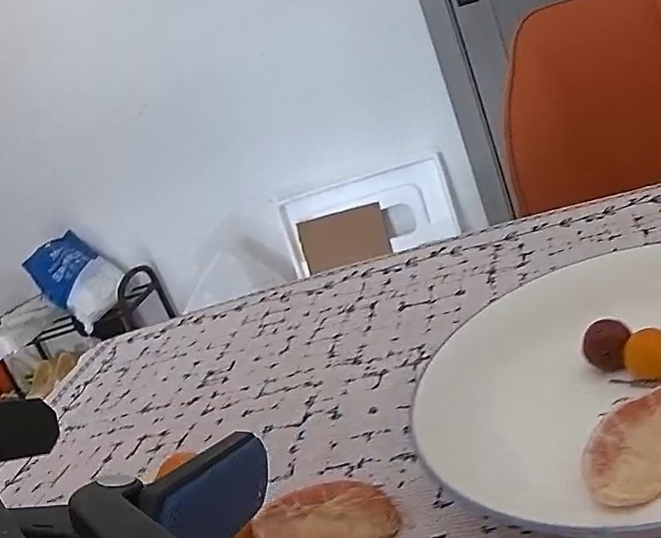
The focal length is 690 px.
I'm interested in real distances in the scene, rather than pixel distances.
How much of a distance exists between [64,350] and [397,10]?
4.774 ft

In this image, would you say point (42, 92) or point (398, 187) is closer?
point (398, 187)

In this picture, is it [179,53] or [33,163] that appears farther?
[33,163]

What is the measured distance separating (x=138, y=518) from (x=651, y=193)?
1.680 ft

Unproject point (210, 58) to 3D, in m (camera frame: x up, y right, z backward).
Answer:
(0.566, -0.344, -1.813)

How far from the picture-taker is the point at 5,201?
214.1cm

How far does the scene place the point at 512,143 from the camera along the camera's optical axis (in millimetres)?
714

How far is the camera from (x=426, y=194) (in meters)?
1.79

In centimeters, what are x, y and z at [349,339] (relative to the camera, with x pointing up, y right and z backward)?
(-4.7, 1.3, -47.0)

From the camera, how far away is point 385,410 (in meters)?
0.37

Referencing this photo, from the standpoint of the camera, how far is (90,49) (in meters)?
1.88

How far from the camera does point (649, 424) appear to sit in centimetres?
24.3

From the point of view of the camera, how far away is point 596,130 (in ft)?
2.36

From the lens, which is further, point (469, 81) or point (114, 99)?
point (114, 99)

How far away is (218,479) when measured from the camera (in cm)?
11.4

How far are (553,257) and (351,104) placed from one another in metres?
1.39

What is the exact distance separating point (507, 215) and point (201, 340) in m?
1.34
